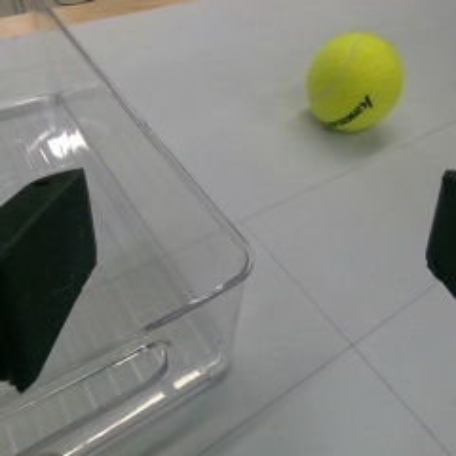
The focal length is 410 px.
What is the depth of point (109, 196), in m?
0.245
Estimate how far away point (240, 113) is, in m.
0.315
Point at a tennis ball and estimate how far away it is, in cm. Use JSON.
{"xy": [354, 80], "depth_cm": 26.6}
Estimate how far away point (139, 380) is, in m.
0.173
